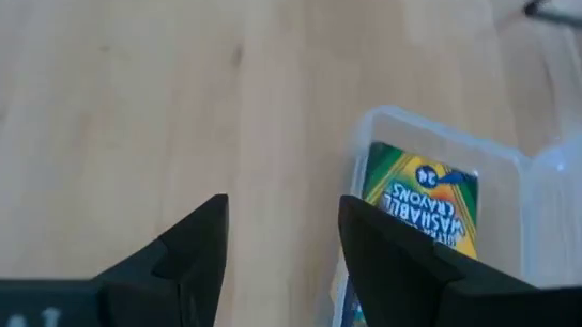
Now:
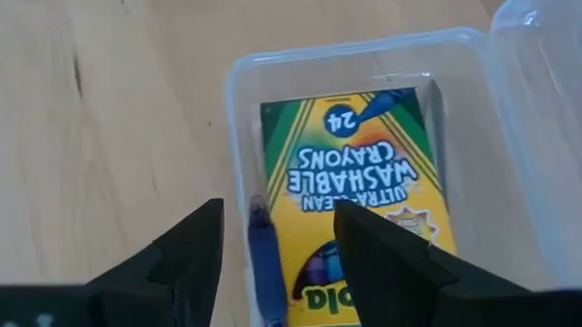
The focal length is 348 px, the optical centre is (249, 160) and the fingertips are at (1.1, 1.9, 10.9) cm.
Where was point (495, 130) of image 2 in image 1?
[517, 228]
